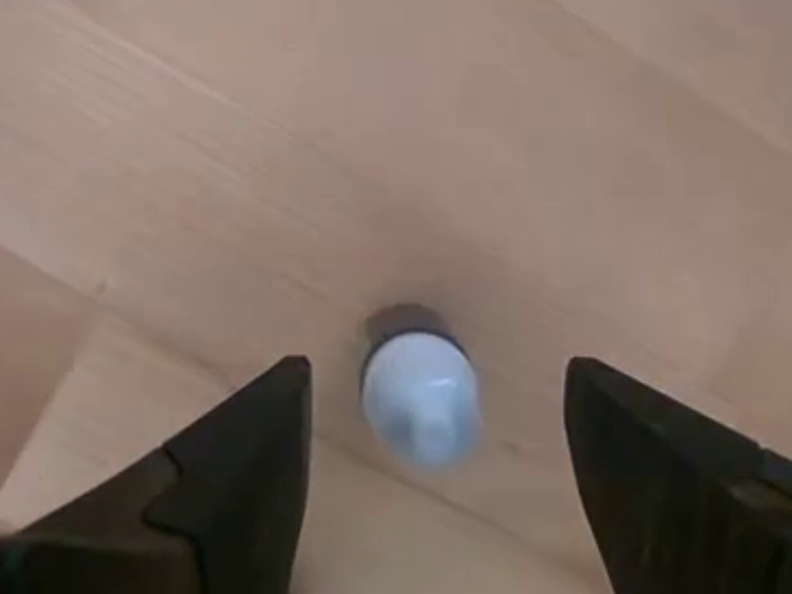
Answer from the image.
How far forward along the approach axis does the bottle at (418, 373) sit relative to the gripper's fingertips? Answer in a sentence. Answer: The forward distance from the fingertips along the gripper's axis to the bottle at (418, 373) is 1.4 cm.
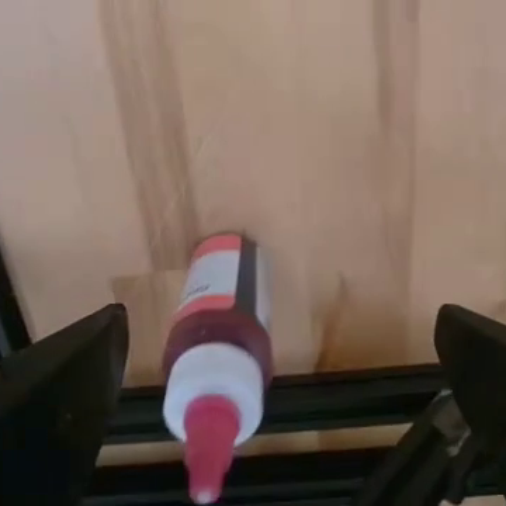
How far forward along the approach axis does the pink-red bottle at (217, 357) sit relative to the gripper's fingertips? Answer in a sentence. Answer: The forward distance from the fingertips along the gripper's axis to the pink-red bottle at (217, 357) is 1.2 cm.
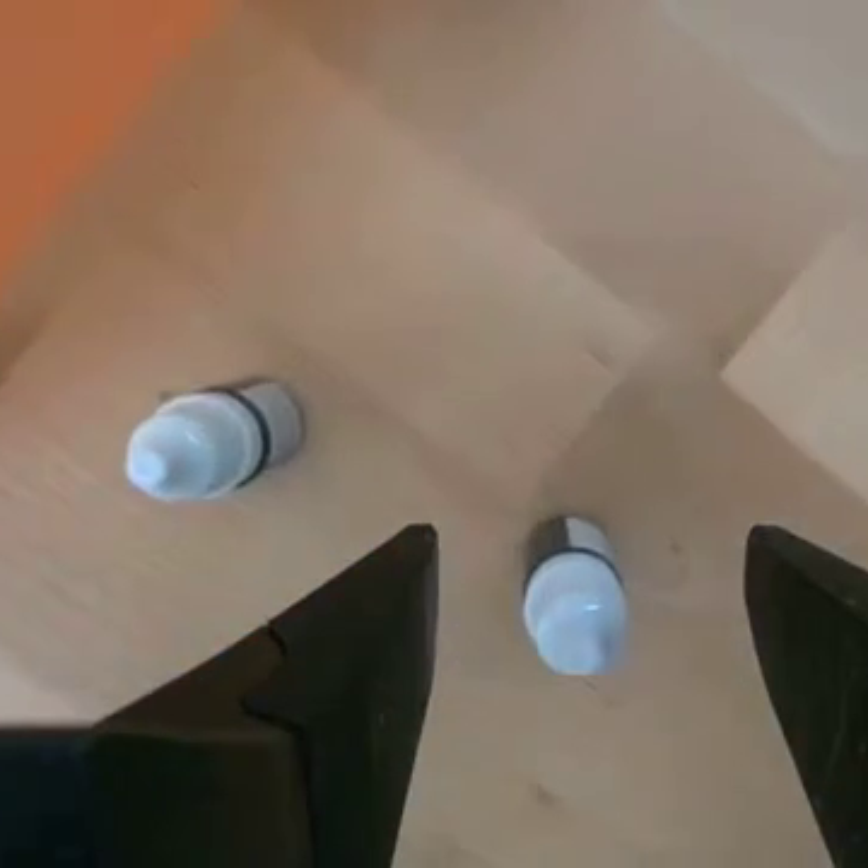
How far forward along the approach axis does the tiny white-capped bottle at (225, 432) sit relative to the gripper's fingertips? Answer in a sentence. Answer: The forward distance from the fingertips along the gripper's axis to the tiny white-capped bottle at (225, 432) is 2.2 cm.
